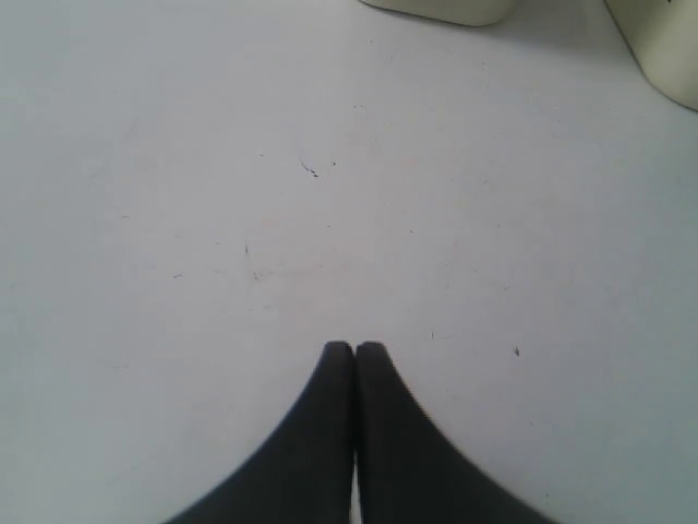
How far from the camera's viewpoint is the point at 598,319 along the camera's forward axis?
27.6 cm

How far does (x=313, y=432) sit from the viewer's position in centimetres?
8.0

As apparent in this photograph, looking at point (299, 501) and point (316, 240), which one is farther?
point (316, 240)

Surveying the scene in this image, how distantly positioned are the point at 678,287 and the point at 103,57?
1.243 feet

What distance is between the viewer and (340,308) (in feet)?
0.836

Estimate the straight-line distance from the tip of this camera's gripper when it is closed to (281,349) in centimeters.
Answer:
12.1

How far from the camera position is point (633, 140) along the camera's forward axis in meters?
0.388

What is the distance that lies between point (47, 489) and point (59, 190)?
148 mm

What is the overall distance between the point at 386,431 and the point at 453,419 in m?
0.159

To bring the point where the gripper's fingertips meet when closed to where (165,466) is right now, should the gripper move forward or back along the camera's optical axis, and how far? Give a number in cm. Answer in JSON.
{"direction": "forward", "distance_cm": 7.9}

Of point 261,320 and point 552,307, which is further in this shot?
point 552,307

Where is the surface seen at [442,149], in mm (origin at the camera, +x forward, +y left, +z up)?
(348, -62, 58)

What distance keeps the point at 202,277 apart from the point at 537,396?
0.532 ft

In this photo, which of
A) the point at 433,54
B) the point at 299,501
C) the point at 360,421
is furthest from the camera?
the point at 433,54

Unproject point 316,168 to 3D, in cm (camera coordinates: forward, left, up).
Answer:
(31.7, 1.8, 4.1)

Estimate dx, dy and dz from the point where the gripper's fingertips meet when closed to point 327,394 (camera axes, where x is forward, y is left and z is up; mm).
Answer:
(-29, 5, 5)

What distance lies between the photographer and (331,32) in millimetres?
425

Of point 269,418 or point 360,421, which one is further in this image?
point 269,418

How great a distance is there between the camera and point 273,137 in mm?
331

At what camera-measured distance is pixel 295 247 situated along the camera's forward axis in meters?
0.276

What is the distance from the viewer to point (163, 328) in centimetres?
23.4

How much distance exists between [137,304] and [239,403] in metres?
0.066

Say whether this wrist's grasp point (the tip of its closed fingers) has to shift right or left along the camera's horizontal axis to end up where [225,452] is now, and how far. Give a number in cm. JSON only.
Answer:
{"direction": "left", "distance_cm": 4.8}

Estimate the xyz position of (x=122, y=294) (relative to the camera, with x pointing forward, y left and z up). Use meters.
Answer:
(0.242, 0.100, -0.025)

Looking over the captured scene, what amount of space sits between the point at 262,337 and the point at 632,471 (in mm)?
165

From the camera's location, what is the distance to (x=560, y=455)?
0.224 metres

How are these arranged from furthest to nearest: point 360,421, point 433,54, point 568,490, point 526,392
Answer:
1. point 433,54
2. point 526,392
3. point 568,490
4. point 360,421
